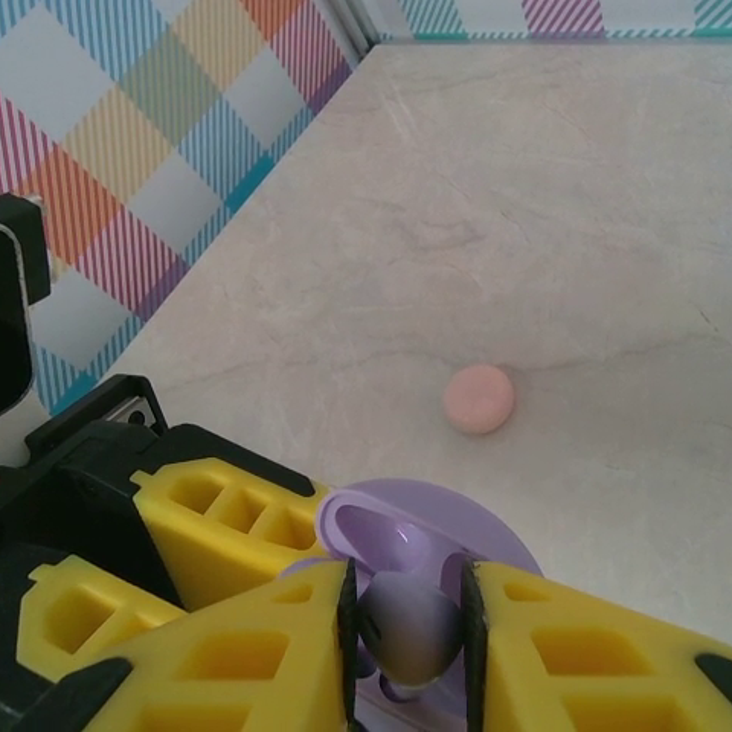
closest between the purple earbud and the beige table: the purple earbud
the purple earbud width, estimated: 0.6 inches
